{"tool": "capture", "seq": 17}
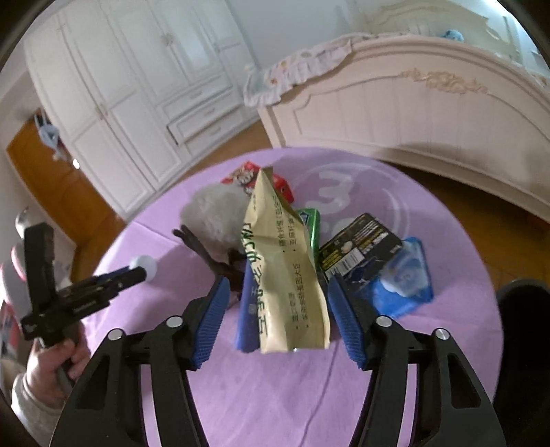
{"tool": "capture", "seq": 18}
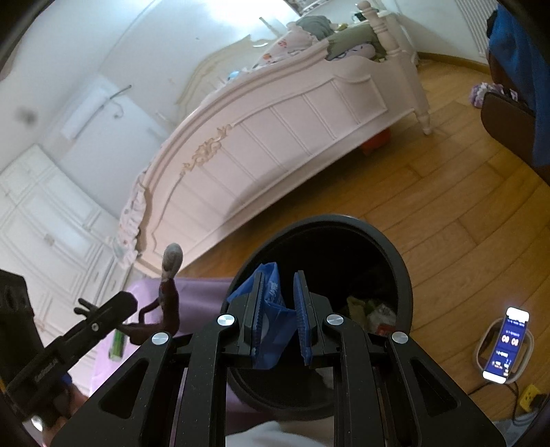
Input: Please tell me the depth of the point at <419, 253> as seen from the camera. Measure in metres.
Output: 0.565
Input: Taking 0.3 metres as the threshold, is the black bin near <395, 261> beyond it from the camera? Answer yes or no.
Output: no
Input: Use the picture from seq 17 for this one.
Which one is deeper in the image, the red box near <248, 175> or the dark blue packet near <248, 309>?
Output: red box
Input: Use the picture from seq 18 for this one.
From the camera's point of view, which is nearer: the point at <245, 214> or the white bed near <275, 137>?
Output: white bed near <275, 137>
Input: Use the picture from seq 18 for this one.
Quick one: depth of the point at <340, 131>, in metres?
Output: 0.812
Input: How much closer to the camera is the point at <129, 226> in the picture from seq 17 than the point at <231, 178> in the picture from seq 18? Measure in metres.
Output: 0.576
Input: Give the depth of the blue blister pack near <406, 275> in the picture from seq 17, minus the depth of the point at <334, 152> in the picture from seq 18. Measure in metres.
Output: -0.762
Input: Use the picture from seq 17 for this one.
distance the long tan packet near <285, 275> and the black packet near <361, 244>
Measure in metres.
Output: 0.063
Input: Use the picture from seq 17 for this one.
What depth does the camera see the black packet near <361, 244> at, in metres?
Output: 0.147
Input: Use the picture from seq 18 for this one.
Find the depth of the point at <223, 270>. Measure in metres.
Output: 1.241
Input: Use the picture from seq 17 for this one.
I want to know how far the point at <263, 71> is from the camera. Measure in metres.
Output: 0.843
